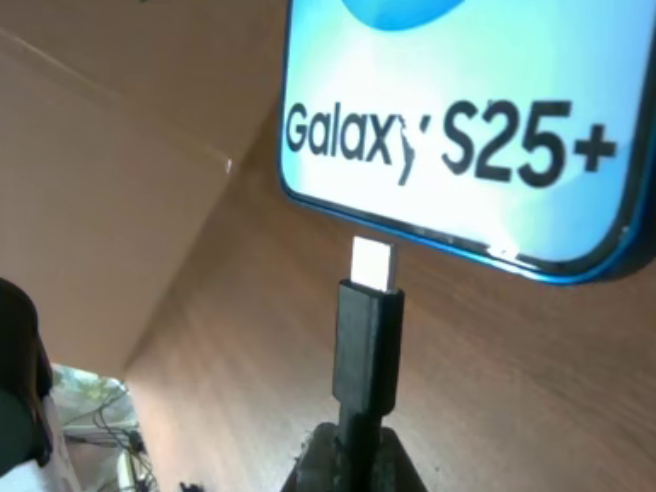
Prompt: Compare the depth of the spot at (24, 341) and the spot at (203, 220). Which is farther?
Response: The spot at (203, 220) is further.

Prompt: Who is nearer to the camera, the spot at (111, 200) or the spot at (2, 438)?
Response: The spot at (2, 438) is the nearer one.

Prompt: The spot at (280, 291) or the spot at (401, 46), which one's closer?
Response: Pretty sure it's the spot at (401, 46).

